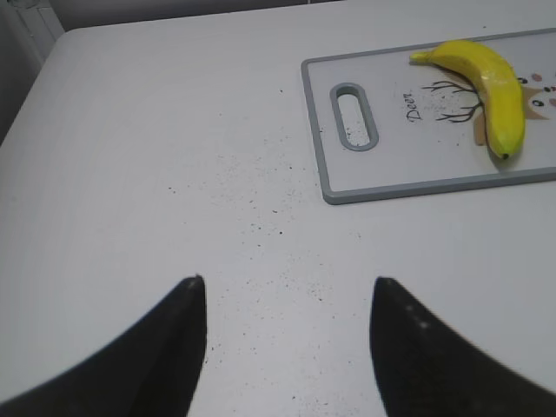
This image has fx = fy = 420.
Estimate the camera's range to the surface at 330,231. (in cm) 38.8 cm
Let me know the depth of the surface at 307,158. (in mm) 444 mm
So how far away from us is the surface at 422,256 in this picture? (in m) 0.364 m
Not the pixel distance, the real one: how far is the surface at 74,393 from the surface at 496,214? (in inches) 15.3 in
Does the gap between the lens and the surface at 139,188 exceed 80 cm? No
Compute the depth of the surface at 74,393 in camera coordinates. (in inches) 2.6 in
